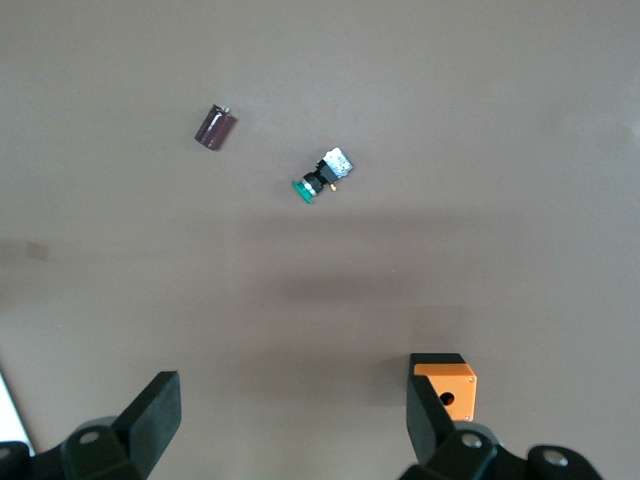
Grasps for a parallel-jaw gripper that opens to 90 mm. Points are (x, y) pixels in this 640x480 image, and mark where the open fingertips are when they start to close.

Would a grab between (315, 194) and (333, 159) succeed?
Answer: No

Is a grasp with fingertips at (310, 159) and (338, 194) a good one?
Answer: Yes

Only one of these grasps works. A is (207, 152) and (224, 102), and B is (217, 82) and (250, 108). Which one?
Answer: A

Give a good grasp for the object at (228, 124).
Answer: [[199, 117], [233, 138]]

